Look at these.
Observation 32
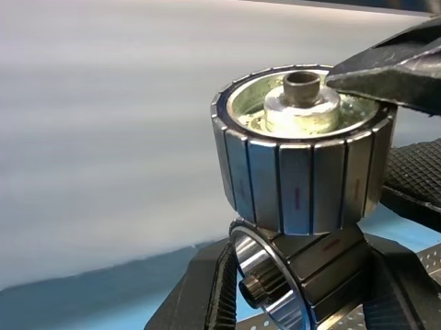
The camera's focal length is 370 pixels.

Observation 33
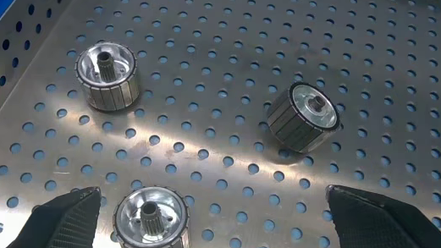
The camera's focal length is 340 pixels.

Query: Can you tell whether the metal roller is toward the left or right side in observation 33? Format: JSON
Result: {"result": "left"}
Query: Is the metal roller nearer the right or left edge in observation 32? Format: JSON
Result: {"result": "right"}
